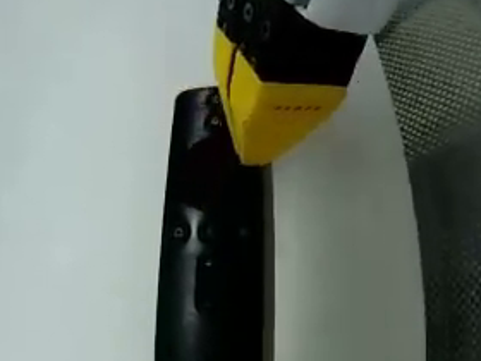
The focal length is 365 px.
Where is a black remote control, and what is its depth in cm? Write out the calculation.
Position in the image: (206, 294)
Edge pixels: (161, 274), (271, 286)
Apparent size = √((271 - 161)² + (286 - 274)²) = 111 px
Actual size ≈ 4.1 cm
Depth = focal length × actual size / apparent size = 365 × 4.1 / 111 = 13.5 cm
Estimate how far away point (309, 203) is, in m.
0.150
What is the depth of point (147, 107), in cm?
16.7
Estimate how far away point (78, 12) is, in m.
0.194
